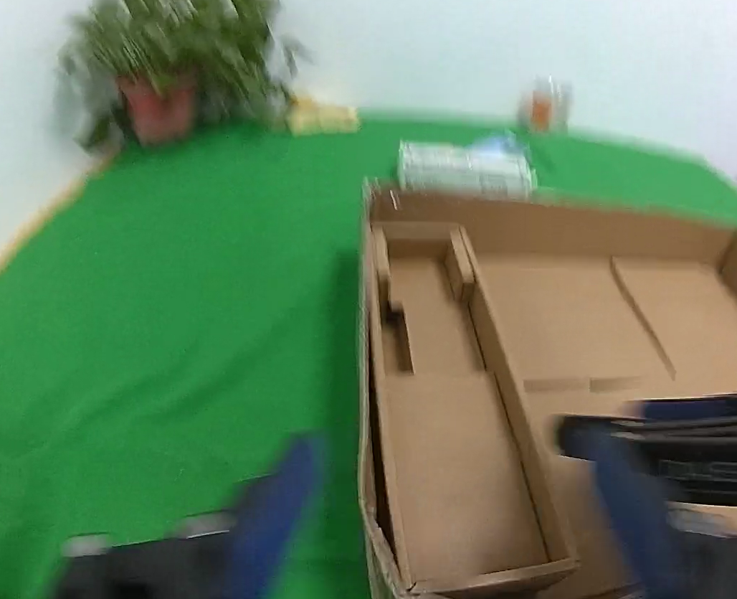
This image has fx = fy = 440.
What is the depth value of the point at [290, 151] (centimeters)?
69.5 centimeters
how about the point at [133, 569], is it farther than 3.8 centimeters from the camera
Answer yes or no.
yes
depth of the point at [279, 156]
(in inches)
26.8 inches
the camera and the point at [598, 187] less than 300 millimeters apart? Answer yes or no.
no
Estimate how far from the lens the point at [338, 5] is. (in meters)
0.703 meters
